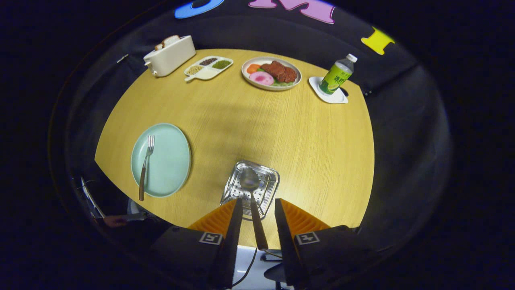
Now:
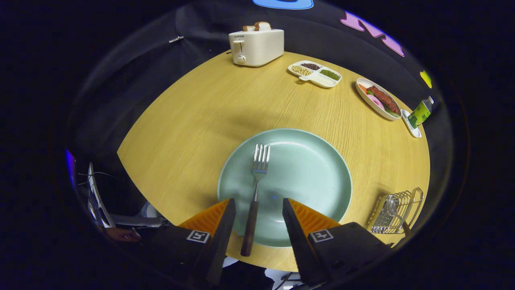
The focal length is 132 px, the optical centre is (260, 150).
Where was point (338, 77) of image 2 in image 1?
[227, 65]
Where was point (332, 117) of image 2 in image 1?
[200, 105]
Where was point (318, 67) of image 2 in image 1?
[213, 61]
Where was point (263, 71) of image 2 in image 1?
[169, 78]
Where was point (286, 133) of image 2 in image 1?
[161, 127]
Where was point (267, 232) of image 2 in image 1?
[156, 188]
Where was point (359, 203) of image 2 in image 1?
[212, 171]
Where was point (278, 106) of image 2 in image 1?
[166, 107]
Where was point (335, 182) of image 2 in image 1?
[187, 155]
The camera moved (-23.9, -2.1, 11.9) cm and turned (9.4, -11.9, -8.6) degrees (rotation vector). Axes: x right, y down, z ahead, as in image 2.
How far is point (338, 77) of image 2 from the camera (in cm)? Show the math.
Match in image 1: (227, 65)
Lens distortion: too large to triangulate
Depth ≈ 31.7 cm
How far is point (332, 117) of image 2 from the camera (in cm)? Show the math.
Match in image 1: (200, 105)
Lens distortion: too large to triangulate
Depth ≈ 25.3 cm
